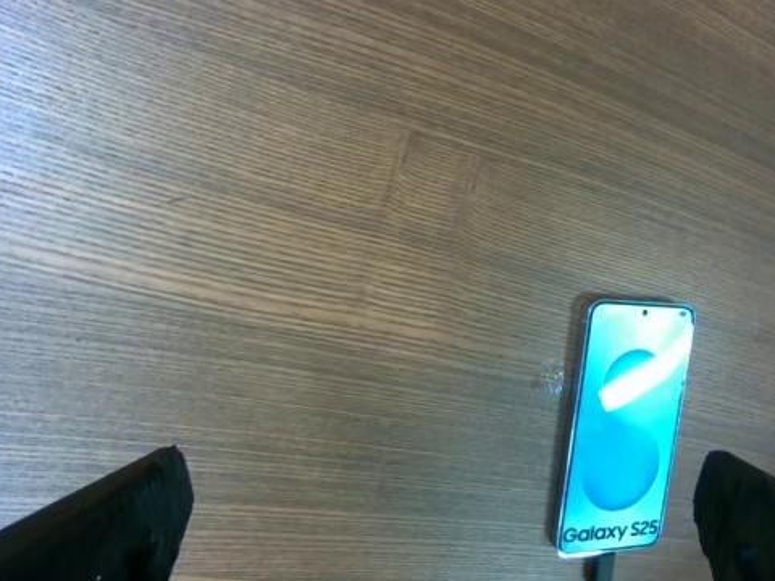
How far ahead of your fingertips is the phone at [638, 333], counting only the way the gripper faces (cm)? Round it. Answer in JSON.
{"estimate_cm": 18}
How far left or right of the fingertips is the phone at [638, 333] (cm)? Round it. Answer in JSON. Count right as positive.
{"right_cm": 10}
